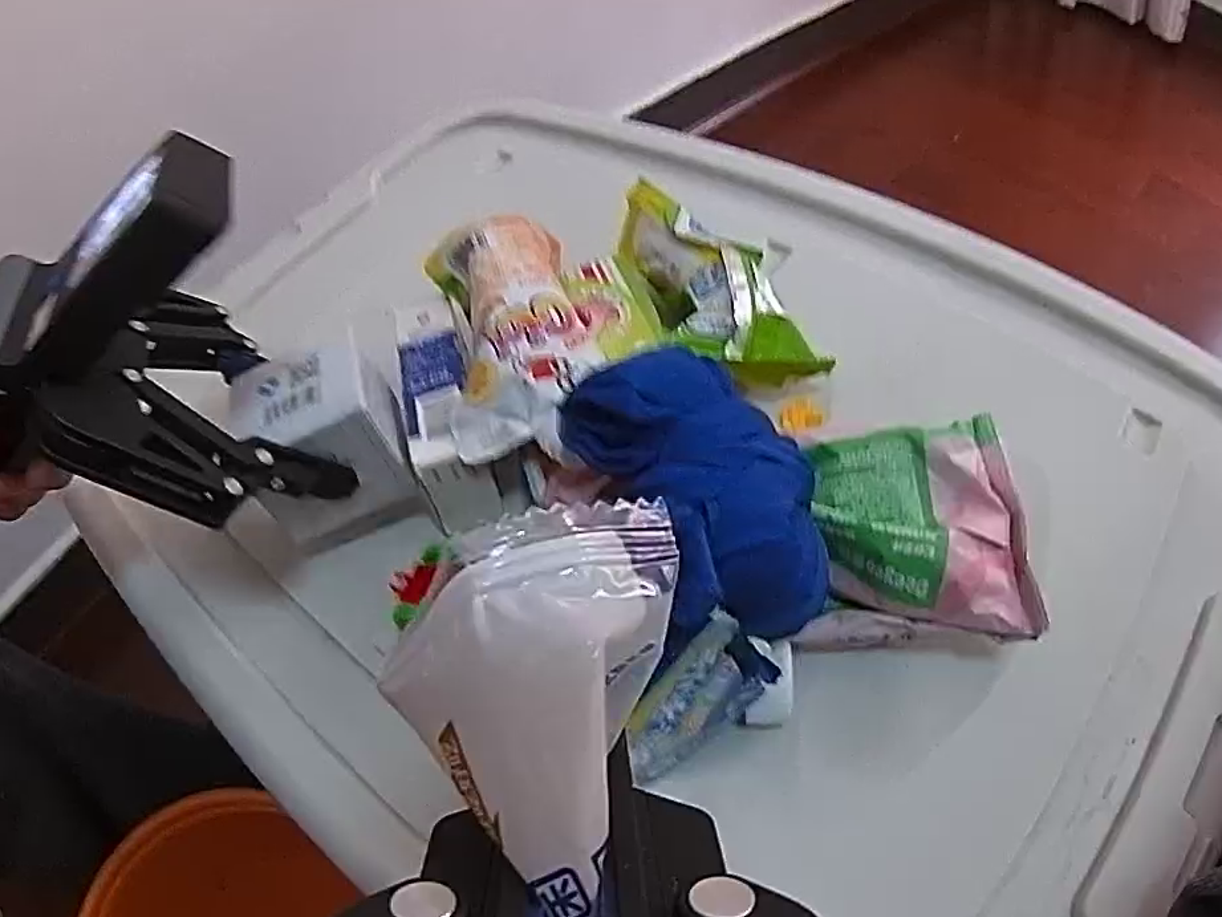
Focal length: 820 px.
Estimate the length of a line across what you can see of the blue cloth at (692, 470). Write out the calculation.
True span ≈ 10.7 cm
Edges: (633, 356), (782, 640)
Span in the image = √((782 − 633)² + (640 − 356)²) = 321 px
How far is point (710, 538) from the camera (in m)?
0.23
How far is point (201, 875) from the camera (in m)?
0.47
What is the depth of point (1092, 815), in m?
0.26
